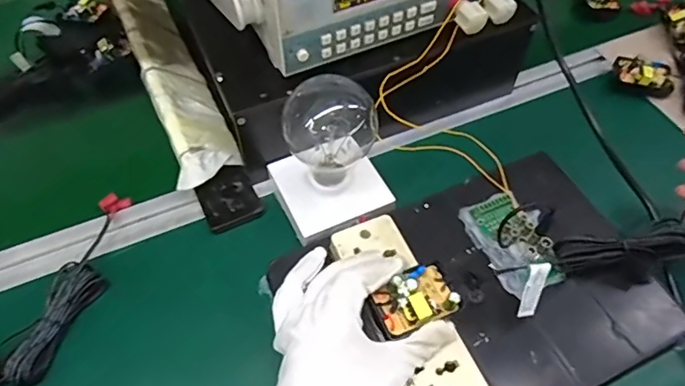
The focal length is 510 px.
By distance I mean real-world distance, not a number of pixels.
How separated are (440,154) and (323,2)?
0.171 m

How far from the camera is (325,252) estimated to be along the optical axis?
0.378 metres

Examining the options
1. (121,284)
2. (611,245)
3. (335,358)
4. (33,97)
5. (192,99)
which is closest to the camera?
(335,358)

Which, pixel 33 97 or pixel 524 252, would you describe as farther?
pixel 33 97

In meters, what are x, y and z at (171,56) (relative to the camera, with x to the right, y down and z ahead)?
(-0.188, -0.150, 0.557)

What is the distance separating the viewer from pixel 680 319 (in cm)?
38.8

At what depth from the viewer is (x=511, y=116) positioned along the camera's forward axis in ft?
1.776

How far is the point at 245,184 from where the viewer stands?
473 millimetres

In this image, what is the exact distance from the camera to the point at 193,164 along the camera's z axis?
44.5 centimetres

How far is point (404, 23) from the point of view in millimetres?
422

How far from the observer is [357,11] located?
39.5 cm

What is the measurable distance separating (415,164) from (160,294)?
26.4 centimetres

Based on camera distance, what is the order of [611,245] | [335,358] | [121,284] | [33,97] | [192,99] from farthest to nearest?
[33,97]
[192,99]
[121,284]
[611,245]
[335,358]

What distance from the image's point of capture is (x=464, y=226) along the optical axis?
426 mm

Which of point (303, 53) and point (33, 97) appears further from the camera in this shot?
point (33, 97)

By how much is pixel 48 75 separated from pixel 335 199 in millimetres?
371

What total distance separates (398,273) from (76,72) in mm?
461

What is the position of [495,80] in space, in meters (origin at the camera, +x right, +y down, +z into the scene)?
(0.162, -0.119, 0.537)

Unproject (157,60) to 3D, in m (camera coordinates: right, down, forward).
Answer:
(-0.193, -0.138, 0.528)

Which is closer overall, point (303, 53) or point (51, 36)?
point (303, 53)

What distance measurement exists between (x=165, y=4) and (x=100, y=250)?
0.347 m

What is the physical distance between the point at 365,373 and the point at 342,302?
0.044m

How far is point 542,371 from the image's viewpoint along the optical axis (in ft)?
1.218
